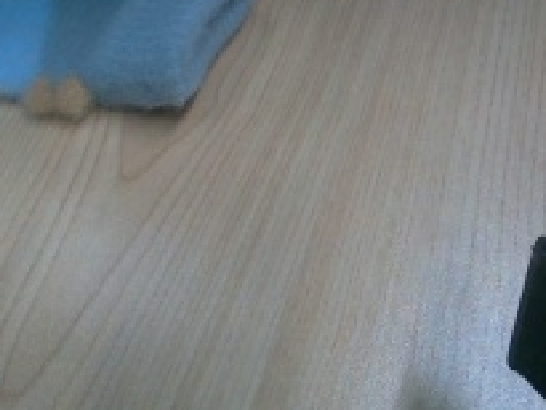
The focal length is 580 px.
The picture puts the flat glove near (59, 9) at a depth of 162 mm.
Looking at the spot at (134, 163) and the spot at (86, 307), the one further back is the spot at (134, 163).
In the real scene, the spot at (310, 307) and the spot at (86, 307) are separated by 48 mm, point to point.
Between the spot at (376, 291) and the flat glove near (59, 9), the distance is 117 mm.
The camera is separated from the spot at (211, 294) by 125 mm.
